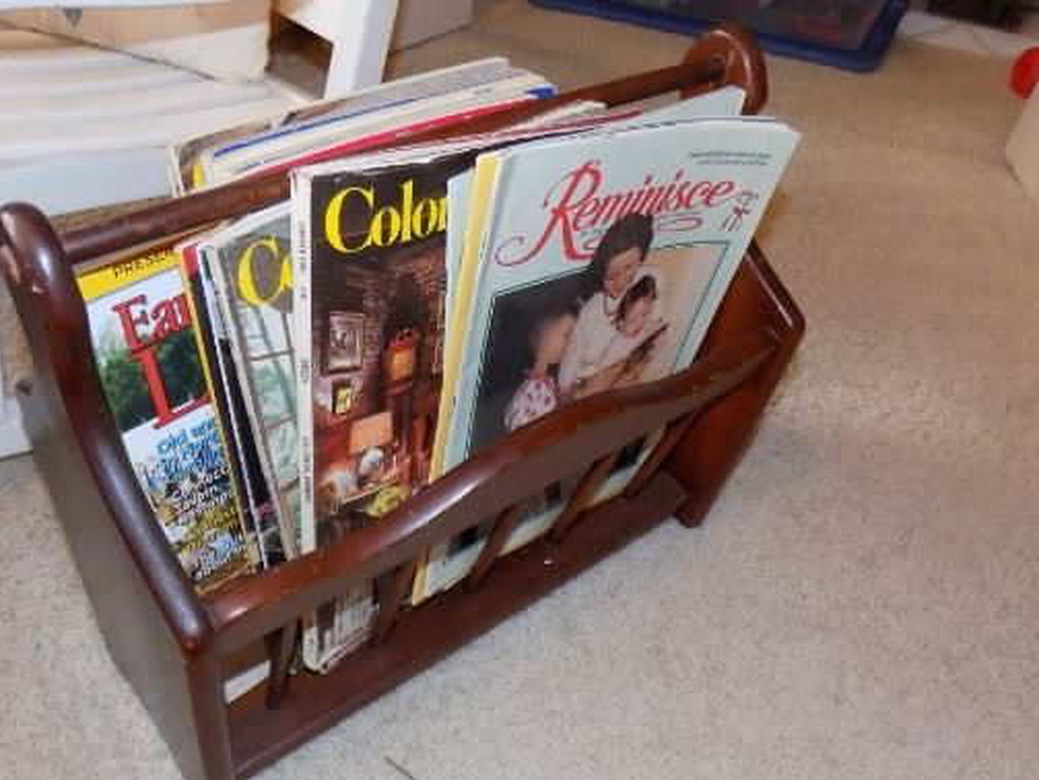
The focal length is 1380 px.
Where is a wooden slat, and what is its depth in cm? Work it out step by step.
Pixel: (436, 630)
Edges: (233, 754), (679, 490)
Size in pixels = √((679 − 233)² + (754 − 490)²) = 518 px
Physical size ≈ 34.6 cm
Depth = focal length × physical size / size in pixels = 1380 × 34.6 / 518 = 92.2 cm
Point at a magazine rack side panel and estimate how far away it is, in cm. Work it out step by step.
Pixel: (749, 399)
Edges: (689, 525), (774, 271)
Size in pixels = √((774 − 689)² + (525 − 271)²) = 268 px
Physical size ≈ 19.2 cm
Depth = focal length × physical size / size in pixels = 1380 × 19.2 / 268 = 98.9 cm
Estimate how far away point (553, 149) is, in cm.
73.5
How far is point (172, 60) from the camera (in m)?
1.018
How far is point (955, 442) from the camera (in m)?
1.217
